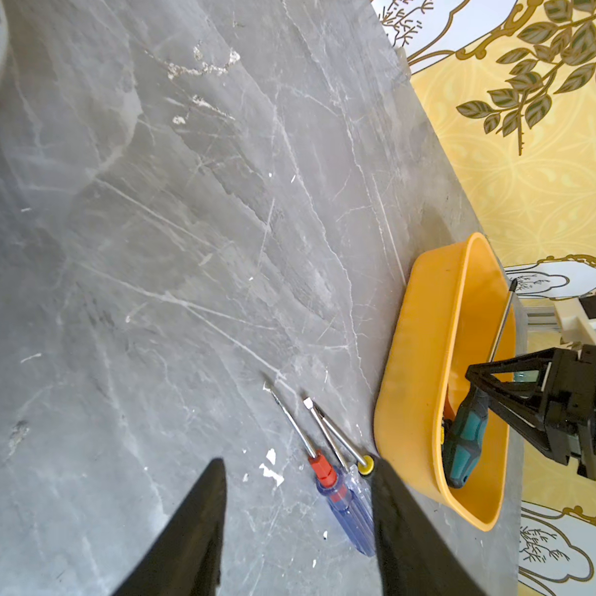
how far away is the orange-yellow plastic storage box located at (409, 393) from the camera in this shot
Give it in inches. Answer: 10.8 inches.
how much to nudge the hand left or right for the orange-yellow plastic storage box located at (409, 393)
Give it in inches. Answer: Right by 3.7 inches.
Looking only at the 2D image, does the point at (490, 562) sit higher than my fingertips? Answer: No.
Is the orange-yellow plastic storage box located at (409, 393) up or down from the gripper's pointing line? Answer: Down.
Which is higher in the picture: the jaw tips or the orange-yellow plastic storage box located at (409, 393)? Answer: The orange-yellow plastic storage box located at (409, 393).
